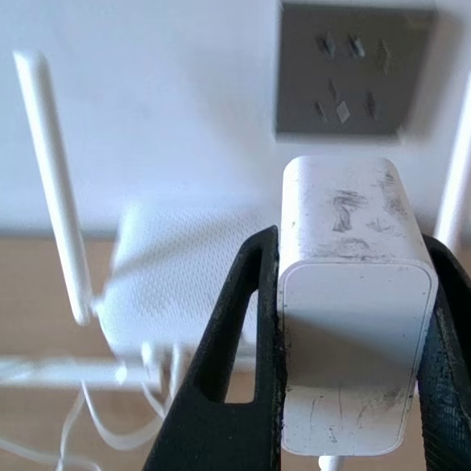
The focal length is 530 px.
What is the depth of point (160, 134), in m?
0.35
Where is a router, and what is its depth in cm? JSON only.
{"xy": [169, 272], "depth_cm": 34.7}
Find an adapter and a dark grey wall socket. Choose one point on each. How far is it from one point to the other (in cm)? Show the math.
Adapter: pixel (357, 320), depth ≈ 10.0 cm
Dark grey wall socket: pixel (350, 69), depth ≈ 31.0 cm
Gap in the image plane ≈ 12.9 cm
Depth gap = 31.0 - 10.0 = 21.0 cm
Straight-line distance = √(gap in the image plane² + depth gap²) = √(12.9² + 21.0²) = 24.6 cm
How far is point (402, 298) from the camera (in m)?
0.10
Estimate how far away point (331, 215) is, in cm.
10.5
